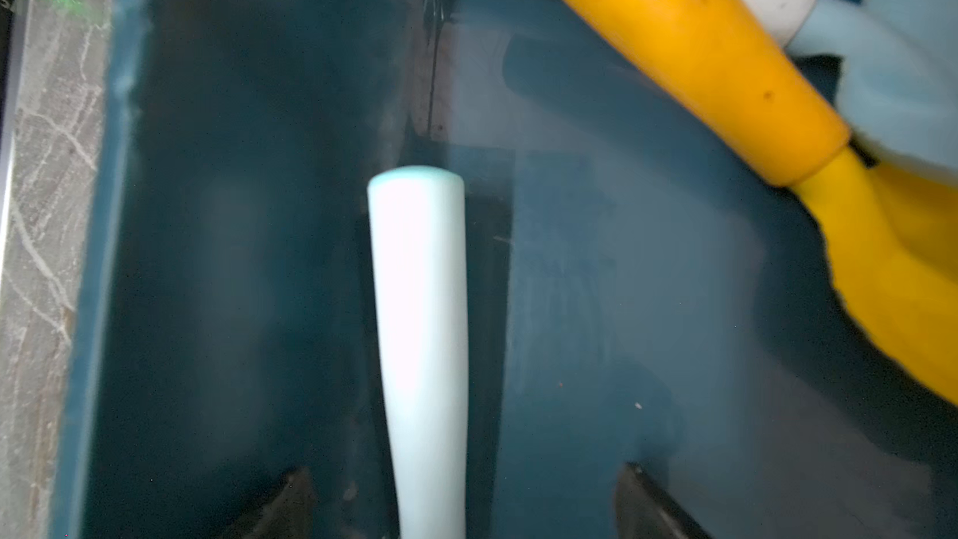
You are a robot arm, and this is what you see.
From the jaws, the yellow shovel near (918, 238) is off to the right as seen in the photo.
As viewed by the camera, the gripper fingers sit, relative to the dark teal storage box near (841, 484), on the left.
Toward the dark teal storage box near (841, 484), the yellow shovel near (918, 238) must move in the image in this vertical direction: down.
